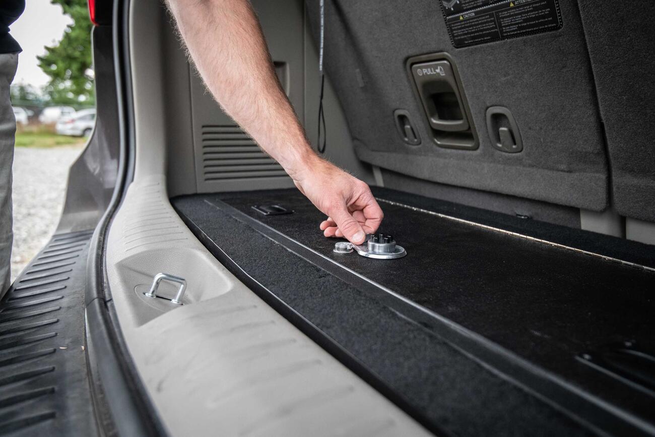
(1) Longest side of the chrome floor vault lock — how long? Round it. Use a full sentence.
Solution: The length of the chrome floor vault lock is about 3 inches.
(2) which is deeper the air vent grille or the chrome floor vault lock
Use a full sentence.
Solution: Of the air vent grille and the chrome floor vault lock, the more remote from the camera is the air vent grille.
(3) How far do you reckon the chrome floor vault lock seen at (374, 247) is from the air vent grille seen at (235, 156)? Round it. Use a full sentence.
Solution: The segment joining the chrome floor vault lock seen at (374, 247) and the air vent grille seen at (235, 156) has a length of 23 inches.
